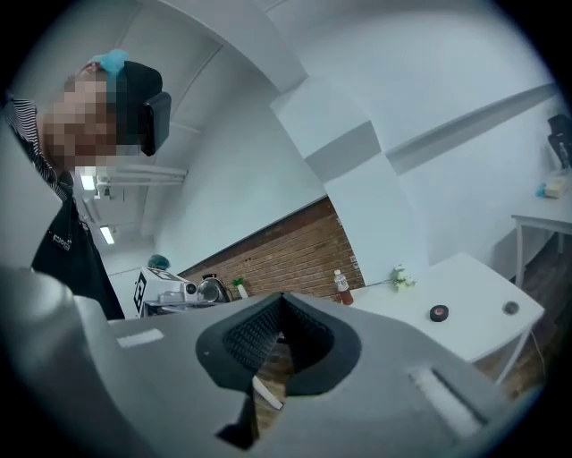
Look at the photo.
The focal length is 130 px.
- the bottle seen at (341, 289) distance from lens: 61 centimetres.
- Euclidean the bottle seen at (341, 289)–the flower sprig seen at (399, 279): 29 centimetres.
- point (296, 269) distance from lens: 108 centimetres.
- point (229, 275) to point (296, 269) dist: 95 centimetres.
- point (357, 143) distance from point (402, 274): 65 centimetres.
- point (229, 275) z distance from camera: 157 centimetres.
- the flower sprig seen at (399, 279) depth from viewpoint: 51 centimetres.
- point (259, 254)–point (302, 125) distance: 106 centimetres.
